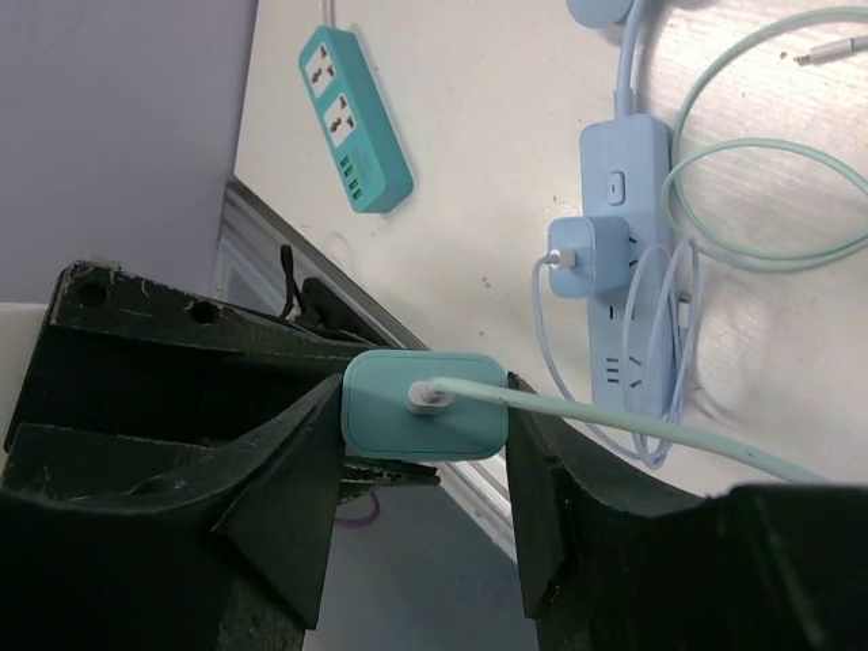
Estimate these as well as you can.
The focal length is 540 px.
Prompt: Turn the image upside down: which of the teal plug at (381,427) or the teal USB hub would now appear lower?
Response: The teal USB hub

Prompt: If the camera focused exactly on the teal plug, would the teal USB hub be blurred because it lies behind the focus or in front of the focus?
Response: Behind the focus

